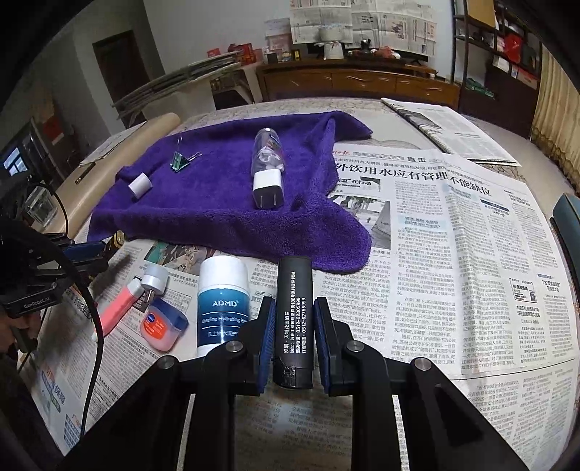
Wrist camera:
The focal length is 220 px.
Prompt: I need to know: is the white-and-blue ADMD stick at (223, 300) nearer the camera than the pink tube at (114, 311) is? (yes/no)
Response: Yes

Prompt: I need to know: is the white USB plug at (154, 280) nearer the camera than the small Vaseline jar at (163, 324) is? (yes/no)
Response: No

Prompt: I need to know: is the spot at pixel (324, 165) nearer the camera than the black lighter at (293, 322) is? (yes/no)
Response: No

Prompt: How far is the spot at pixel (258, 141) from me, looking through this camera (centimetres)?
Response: Around 25.0 centimetres.

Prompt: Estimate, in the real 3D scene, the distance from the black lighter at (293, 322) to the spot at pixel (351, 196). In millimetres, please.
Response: Straight line: 148 millimetres.

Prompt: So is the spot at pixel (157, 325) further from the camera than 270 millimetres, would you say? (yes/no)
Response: No

